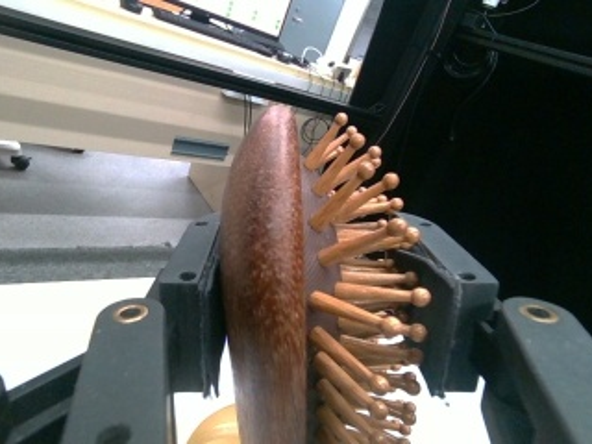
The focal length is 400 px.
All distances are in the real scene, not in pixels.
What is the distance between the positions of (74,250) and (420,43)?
1271mm

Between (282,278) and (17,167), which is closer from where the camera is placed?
(282,278)

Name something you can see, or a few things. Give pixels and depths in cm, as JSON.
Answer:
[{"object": "round-tipped bristles", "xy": [376, 278], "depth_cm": 9.7}]

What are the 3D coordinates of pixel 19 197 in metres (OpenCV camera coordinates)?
(-1.009, -0.091, 1.390)

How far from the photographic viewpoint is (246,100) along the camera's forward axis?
1.361m

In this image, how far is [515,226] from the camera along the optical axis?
120.8 cm

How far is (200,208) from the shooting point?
1816 millimetres

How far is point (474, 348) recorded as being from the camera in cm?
8.2

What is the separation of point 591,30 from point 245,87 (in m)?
0.868

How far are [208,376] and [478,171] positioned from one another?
136.2 centimetres

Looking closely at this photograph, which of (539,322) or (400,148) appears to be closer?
(539,322)

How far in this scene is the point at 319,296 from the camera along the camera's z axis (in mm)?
88

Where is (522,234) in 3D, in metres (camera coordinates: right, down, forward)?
(0.646, 0.034, 1.190)

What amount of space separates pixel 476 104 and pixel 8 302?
4.406ft

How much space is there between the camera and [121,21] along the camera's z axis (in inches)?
41.24

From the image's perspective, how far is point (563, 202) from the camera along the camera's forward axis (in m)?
1.103

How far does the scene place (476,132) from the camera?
1302 mm

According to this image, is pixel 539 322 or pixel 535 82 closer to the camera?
pixel 539 322
